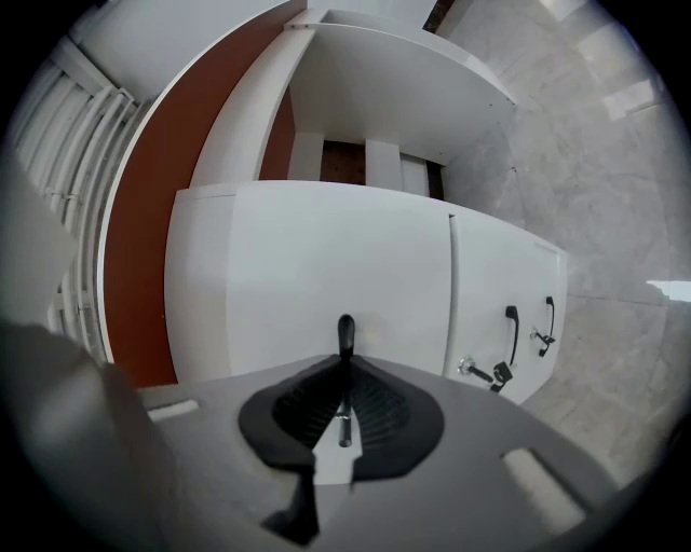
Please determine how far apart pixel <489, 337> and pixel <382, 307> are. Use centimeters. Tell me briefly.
Looks like 14.3 cm.
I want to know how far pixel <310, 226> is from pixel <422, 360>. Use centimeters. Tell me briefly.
Straight line: 14.5 cm.
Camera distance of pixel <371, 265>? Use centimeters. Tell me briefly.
Pixel <371, 265> sits about 12.2 cm away.
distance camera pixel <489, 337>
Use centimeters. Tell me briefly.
The depth is 14.1 cm.
